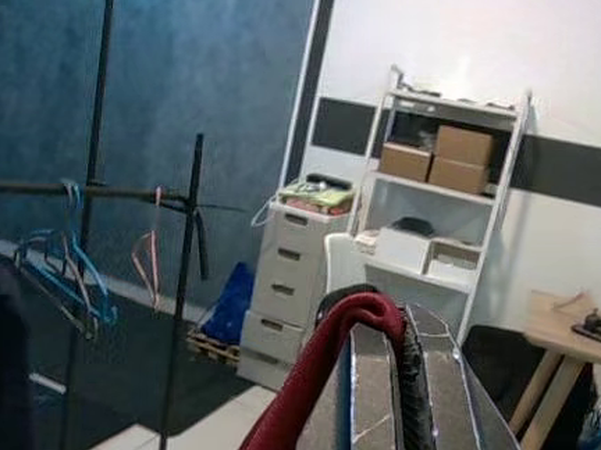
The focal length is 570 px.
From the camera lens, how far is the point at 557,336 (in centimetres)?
135.6

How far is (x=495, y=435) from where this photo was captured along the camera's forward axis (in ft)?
0.222

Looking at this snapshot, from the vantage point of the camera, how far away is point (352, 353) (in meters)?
0.081

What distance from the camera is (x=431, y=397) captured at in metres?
0.072

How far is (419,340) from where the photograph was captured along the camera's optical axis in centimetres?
8.4

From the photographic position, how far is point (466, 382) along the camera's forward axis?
76 mm

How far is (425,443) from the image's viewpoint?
2.65 inches

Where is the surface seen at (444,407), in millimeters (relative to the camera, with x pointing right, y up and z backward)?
(19, -24, -70)

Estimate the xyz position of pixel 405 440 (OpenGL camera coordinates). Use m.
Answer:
(0.014, -0.029, -0.072)

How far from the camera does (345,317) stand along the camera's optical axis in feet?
0.314

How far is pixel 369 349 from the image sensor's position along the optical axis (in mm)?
81

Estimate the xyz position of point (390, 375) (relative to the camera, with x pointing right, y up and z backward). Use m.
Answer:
(0.012, -0.021, -0.076)
